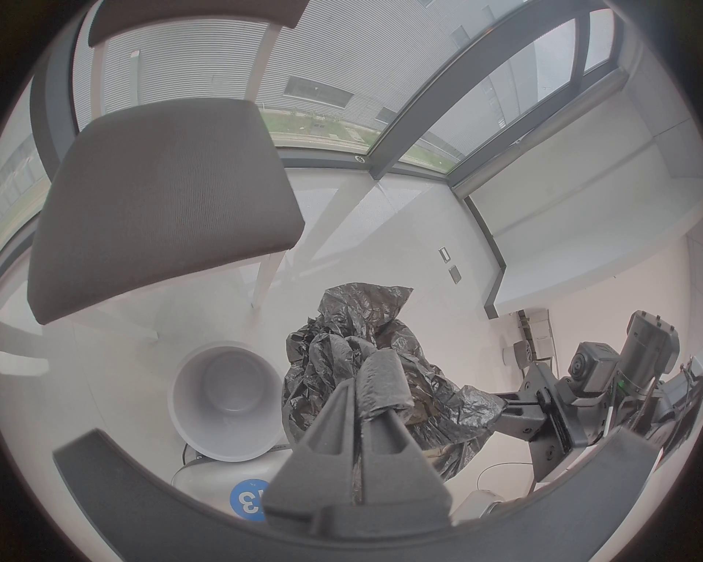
1. Quick one: depth of the spot at column 284, row 291? Measure in centimeters. A rough figure will do. Spell it out.
Sixty-two centimetres
2. How far off is the spot at column 497, row 259 from whoever took this picture? Measure in centimeters. A rough figure will do. Spell it out.
One hundred ninety-six centimetres
3. Need depth of the spot at column 510, row 186 from the camera. Measure in centimeters. A rough figure will do. Spell it out.
One hundred forty-five centimetres
4. The spot at column 266, row 157 closer than the spot at column 236, row 205? Answer yes or no.
No
5. Depth comparison between the spot at column 261, row 284 and the spot at column 479, row 361: which is farther?
The spot at column 479, row 361
